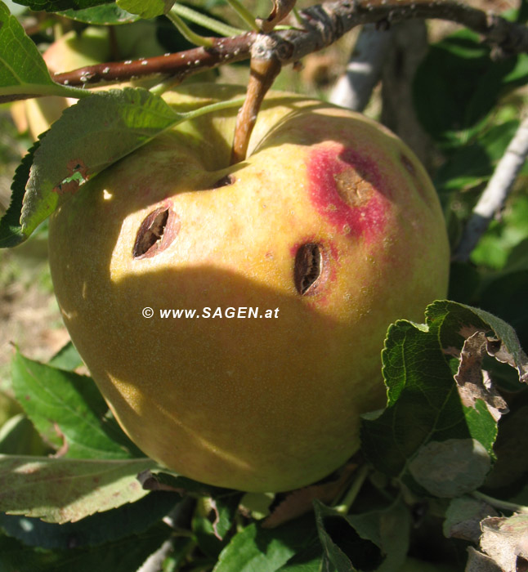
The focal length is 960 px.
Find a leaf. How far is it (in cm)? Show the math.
Pixel: (93, 145)
Edge pixels: (0, 236), (239, 99)
Apparent size = sqrt((239 - 0)**2 + (236 - 99)**2) = 275 px
True size ~ 5.1 cm
Distance = focal length * true size / apparent size = 960 * 5.1 / 275 = 17.8 cm
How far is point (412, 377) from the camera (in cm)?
18.0
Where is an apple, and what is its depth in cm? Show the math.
Pixel: (248, 286)
Edge pixels: (140, 446), (363, 119)
Apparent size = sqrt((363 - 140)**2 + (446 - 119)**2) = 396 px
True size ~ 7.4 cm
Distance = focal length * true size / apparent size = 960 * 7.4 / 396 = 17.9 cm
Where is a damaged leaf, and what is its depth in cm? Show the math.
Pixel: (68, 411)
Edge pixels: (14, 364), (128, 457)
Apparent size = sqrt((128 - 14)**2 + (457 - 364)**2) = 147 px
True size ~ 3.6 cm
Distance = focal length * true size / apparent size = 960 * 3.6 / 147 = 23.5 cm
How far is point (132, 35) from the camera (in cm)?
27.1
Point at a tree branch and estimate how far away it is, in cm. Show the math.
Pixel: (362, 69)
Edge pixels: (346, 107), (380, 30)
Apparent size = sqrt((380 - 346)**2 + (107 - 30)**2) = 84 px
True size ~ 2.6 cm
Distance = focal length * true size / apparent size = 960 * 2.6 / 84 = 29.7 cm
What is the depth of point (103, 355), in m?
0.182
